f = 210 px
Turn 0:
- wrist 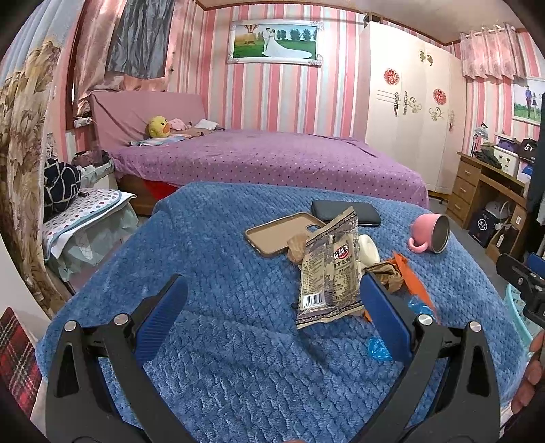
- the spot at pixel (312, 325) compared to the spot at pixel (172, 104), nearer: spot at pixel (312, 325)
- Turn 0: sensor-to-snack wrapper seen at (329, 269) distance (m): 0.22
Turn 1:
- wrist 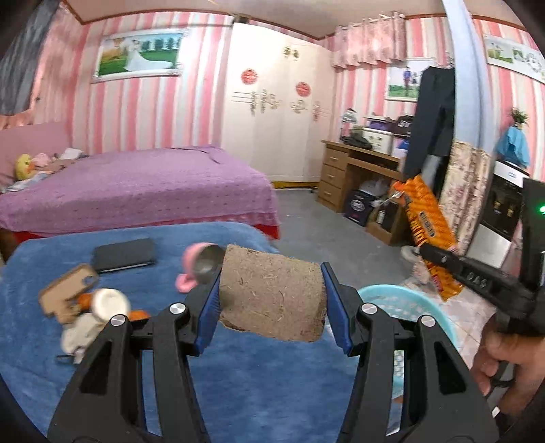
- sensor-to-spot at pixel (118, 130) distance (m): 2.06
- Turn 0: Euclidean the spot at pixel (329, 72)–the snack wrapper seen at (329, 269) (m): 3.01
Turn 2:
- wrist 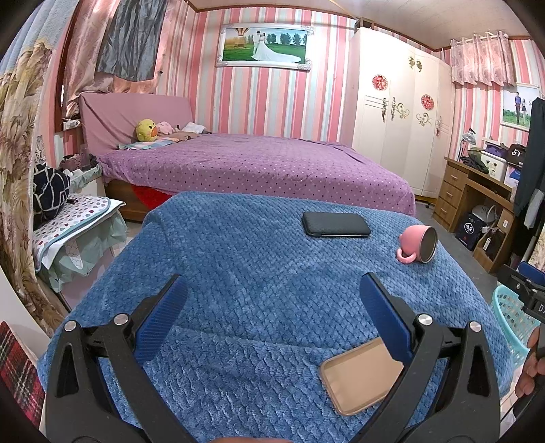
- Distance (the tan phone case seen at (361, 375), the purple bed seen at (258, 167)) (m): 1.01
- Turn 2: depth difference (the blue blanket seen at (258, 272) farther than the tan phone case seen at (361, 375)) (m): 0.15
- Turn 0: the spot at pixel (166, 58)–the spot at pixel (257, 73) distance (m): 1.35
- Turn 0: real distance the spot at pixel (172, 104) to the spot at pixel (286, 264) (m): 2.43
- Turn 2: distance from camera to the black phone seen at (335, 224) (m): 0.45
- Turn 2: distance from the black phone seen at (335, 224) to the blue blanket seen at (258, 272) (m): 0.22
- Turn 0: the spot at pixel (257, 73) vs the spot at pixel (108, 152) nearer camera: spot at pixel (108, 152)
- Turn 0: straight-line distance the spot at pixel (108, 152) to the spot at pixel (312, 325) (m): 1.61
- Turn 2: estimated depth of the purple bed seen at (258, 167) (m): 1.07
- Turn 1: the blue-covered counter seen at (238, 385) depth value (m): 0.19
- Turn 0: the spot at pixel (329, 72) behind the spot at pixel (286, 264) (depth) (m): 2.01
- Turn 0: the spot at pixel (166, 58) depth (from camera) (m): 1.48
